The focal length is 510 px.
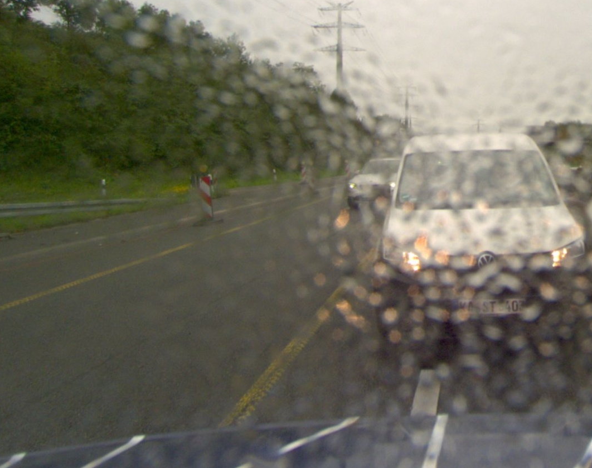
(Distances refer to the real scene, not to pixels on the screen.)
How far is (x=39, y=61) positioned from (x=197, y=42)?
35.0 meters

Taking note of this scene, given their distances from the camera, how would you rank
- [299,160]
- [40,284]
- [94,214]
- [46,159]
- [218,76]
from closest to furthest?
[40,284] → [94,214] → [46,159] → [299,160] → [218,76]

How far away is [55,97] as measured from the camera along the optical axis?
34.0m

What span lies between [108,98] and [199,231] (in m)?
26.1

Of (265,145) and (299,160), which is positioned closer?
(265,145)

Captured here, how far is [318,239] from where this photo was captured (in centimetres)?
1098

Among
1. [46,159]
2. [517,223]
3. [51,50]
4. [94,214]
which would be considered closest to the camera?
[517,223]

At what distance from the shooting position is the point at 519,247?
366 cm

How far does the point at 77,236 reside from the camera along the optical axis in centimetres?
1408

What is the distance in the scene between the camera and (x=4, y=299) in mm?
7867

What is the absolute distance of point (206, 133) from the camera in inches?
1600

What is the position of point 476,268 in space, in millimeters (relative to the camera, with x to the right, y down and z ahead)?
(1312, 264, 3537)

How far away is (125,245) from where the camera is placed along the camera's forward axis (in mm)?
12065

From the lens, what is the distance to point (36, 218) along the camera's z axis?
15717 millimetres

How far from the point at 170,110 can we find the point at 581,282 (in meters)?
39.6

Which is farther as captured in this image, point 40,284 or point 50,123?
point 50,123

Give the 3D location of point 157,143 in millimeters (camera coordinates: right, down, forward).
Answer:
(-8214, -6020, 36018)

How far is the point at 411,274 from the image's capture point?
3680 millimetres

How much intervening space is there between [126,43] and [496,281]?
51.7 meters

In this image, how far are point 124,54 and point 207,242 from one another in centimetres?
3838

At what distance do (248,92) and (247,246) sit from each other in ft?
157

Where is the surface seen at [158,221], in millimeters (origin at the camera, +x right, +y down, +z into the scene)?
(-3546, -448, 16153)

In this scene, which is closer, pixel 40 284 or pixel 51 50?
pixel 40 284
